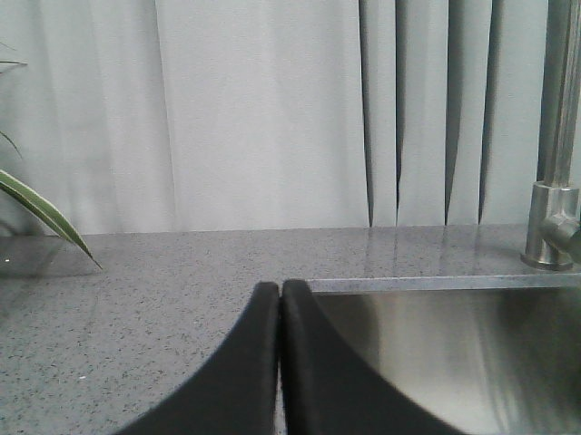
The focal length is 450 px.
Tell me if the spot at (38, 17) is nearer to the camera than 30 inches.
Yes.
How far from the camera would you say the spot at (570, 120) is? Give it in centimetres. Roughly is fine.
Approx. 47 centimetres.
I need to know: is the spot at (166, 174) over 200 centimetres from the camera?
No.
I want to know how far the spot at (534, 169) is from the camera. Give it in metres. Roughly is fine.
Approx. 0.64 metres.
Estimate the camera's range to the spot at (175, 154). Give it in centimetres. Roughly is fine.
Approx. 63 centimetres.
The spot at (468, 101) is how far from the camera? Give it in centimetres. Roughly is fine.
Approx. 61 centimetres.
